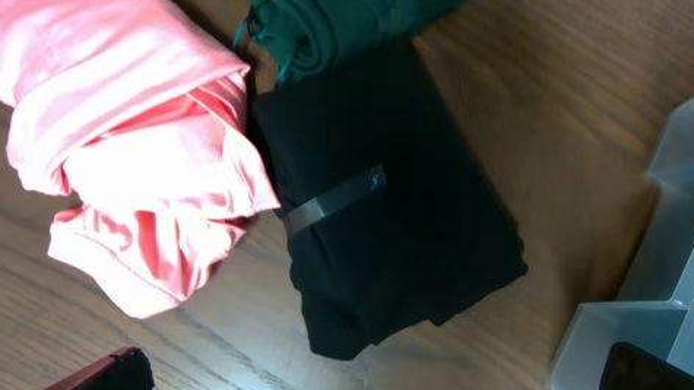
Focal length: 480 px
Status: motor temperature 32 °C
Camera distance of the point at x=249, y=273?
around 31.9cm
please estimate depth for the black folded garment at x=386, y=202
around 28.1cm
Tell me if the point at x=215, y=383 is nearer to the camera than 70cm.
yes
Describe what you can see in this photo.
A wooden surface is seen from above with a crumpled shiny pink cloth on the left, a folded black cloth with a strip of tape on it in the middle, and a rolled dark green cloth at the top. Part of a translucent whitish plastic container shows at the right edge. The tips of the gripper are visible in the two bottom corners.
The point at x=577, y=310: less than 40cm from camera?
yes
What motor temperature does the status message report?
32 °C
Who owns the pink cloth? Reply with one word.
Unknown
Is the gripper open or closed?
It is open.
